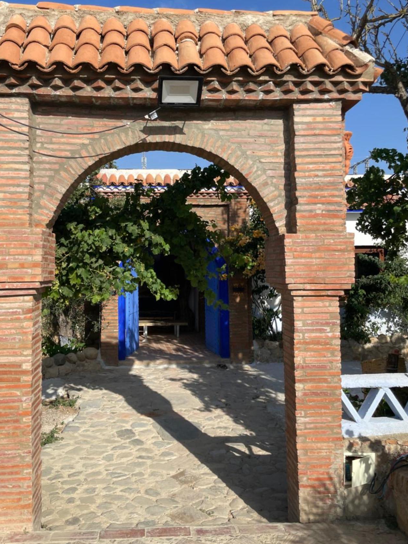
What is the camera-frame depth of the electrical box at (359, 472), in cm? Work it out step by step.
Opposite edges: (359, 453), (359, 486)
Actual span parallel to the image plane ≈ 30.4 cm
Apparent span = 486 - 453 = 33 px
Focal length ≈ 410 px
Distance = focal length · actual span / apparent span = 410 · 30.4 / 33 = 377.7 cm
